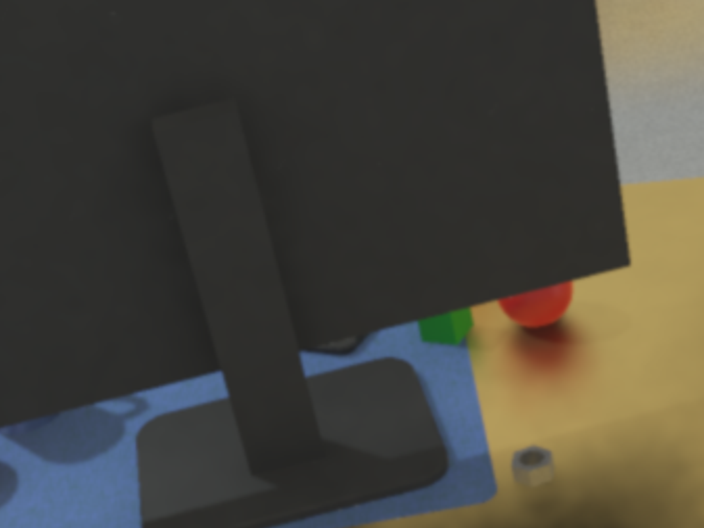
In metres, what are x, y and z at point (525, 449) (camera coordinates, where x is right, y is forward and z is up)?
(0.117, 1.042, -0.126)

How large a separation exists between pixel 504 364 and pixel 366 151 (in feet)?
0.777

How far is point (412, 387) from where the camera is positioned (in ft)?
3.753

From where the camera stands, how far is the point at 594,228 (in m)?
1.071

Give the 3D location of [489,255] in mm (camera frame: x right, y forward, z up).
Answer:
(95, 1067, 6)

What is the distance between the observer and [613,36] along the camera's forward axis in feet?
4.931

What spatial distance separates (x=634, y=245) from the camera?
4.227 ft

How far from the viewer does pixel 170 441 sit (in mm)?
1144

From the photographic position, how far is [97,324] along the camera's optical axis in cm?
104.1

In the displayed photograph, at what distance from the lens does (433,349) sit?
1.205 m

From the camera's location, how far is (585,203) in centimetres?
106.1

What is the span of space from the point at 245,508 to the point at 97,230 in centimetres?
21.8

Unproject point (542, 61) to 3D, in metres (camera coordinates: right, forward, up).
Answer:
(0.124, 1.010, 0.132)

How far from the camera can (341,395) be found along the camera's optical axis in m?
1.153
